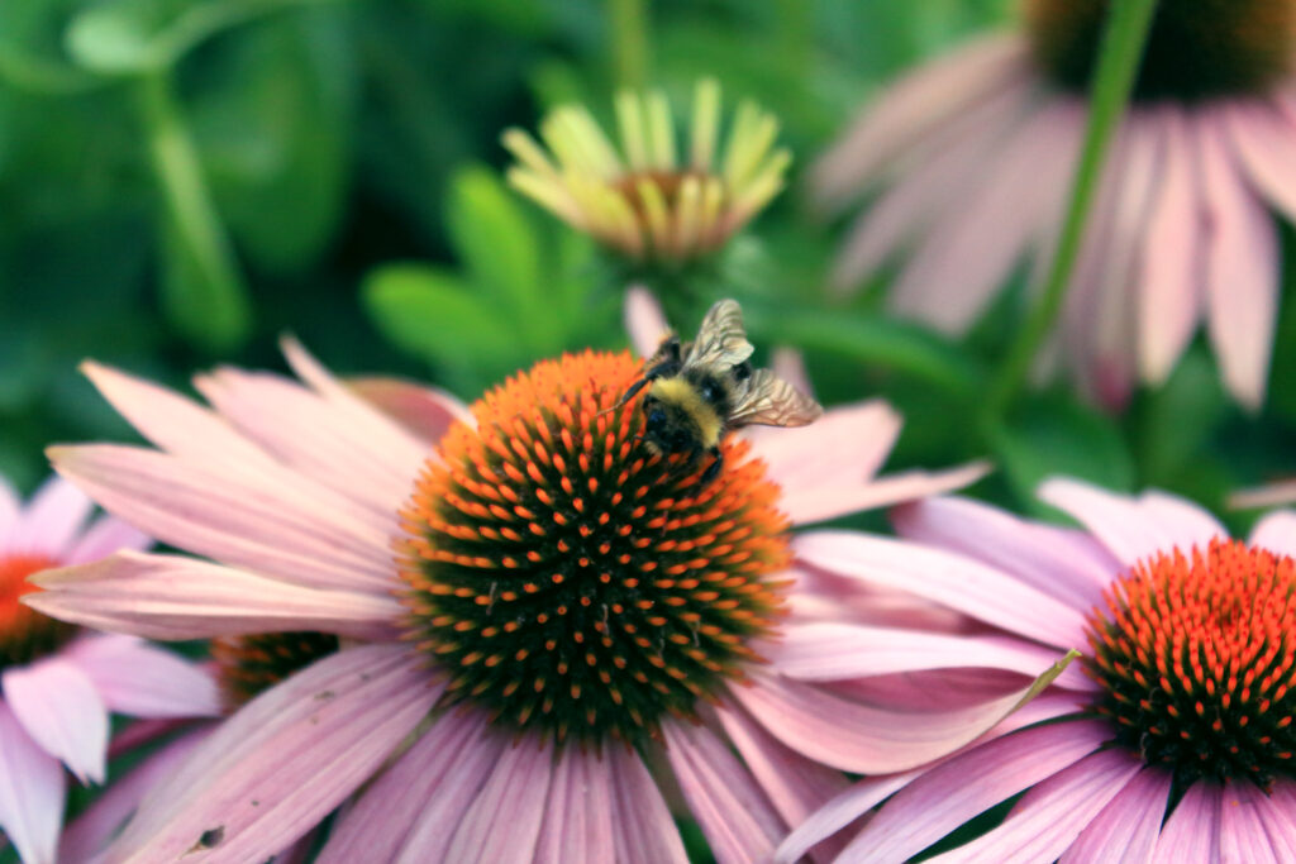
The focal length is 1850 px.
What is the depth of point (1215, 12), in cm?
22.5
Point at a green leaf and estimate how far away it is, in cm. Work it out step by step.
Location: (437, 316)
Edge pixels: (365, 280), (517, 357)
Apparent span = √((517 − 365)² + (357 − 280)²) = 170 px
Real span ≈ 2.0 cm
Depth = focal length × real span / apparent span = 1850 × 2.0 / 170 = 21.8 cm
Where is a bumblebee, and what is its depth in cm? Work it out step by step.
Location: (713, 390)
Edge pixels: (616, 406), (814, 400)
Apparent span = √((814 − 616)² + (406 − 400)²) = 198 px
Real span ≈ 1.8 cm
Depth = focal length × real span / apparent span = 1850 × 1.8 / 198 = 16.8 cm
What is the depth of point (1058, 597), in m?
0.17
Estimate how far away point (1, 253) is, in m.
0.26
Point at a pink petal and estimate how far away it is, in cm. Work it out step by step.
Location: (203, 601)
Edge pixels: (25, 596), (399, 616)
Apparent span = √((399 − 25)² + (616 − 596)²) = 375 px
Real span ≈ 3.1 cm
Depth = focal length × real span / apparent span = 1850 × 3.1 / 375 = 15.3 cm
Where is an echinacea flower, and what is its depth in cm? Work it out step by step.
Location: (652, 175)
Edge pixels: (509, 172), (781, 175)
Apparent span = √((781 − 509)² + (175 − 172)²) = 272 px
Real span ≈ 3.0 cm
Depth = focal length × real span / apparent span = 1850 × 3.0 / 272 = 20.4 cm
